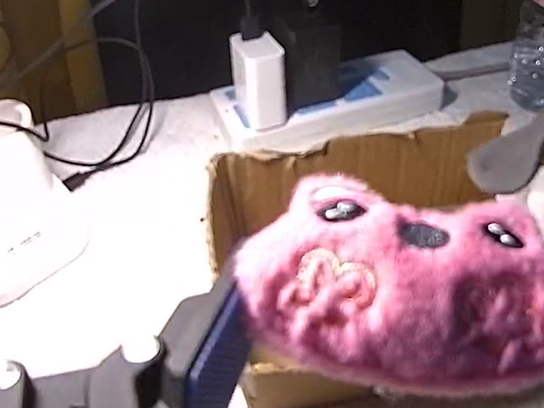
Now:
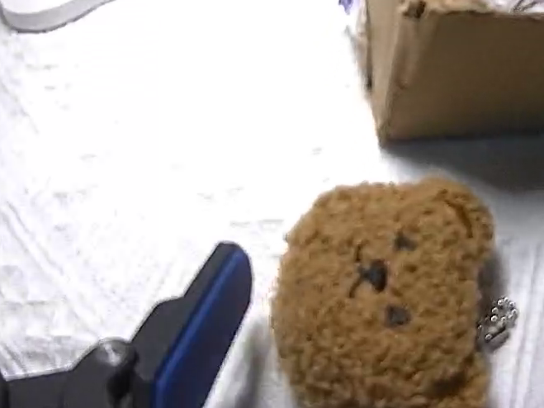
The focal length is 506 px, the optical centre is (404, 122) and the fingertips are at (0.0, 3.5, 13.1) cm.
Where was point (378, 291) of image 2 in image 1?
out of view
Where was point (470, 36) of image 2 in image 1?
[285, 378]
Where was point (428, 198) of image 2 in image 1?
out of view
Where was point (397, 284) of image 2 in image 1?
out of view
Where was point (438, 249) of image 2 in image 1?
out of view
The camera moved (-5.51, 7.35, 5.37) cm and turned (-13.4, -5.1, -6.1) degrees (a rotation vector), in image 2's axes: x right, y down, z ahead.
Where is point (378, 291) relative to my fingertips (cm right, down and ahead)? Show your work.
Match in image 1: out of view, so can't triangulate
Depth: about 11.4 cm
Right of the camera: about -0.6 cm
Down from the camera: about 4.0 cm
From the fingertips = (right, down, depth) - fingertips = (-0.6, 4.0, 11.4) - (0.0, 3.5, 13.1) = (-0.6, 0.5, -1.7) cm
If I closed now, would that point be between the fingertips? yes
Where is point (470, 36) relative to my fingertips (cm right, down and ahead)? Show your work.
Match in image 1: (285, 378)
Lens distortion: too large to triangulate
Depth: about 13.8 cm
Right of the camera = (x - centre x) * depth / focal length = (470 - 404) * 13.8 / 506 = 1.8 cm
Down from the camera = (y - centre y) * depth / focal length = (36 - 122) * 13.8 / 506 = -2.3 cm
From the fingertips = (right, down, depth) - fingertips = (1.8, -2.3, 13.8) - (0.0, 3.5, 13.1) = (1.8, -5.8, 0.7) cm
If I closed now, would that point be between the fingertips? no
